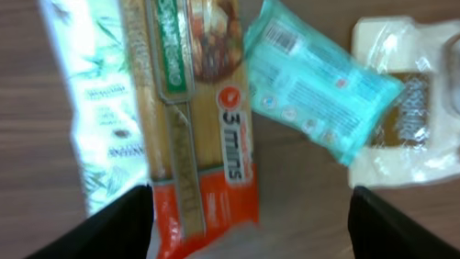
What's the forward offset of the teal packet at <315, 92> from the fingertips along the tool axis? That'd be 141 mm.
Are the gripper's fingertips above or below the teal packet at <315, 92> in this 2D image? The gripper's fingertips appear below the teal packet at <315, 92> in the 2D image.
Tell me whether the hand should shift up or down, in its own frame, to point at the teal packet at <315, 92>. It's down in the gripper's frame.
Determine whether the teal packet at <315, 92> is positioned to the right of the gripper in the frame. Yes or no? yes
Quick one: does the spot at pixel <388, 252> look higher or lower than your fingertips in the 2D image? In the 2D image, the spot at pixel <388, 252> appears lower than the fingertips.
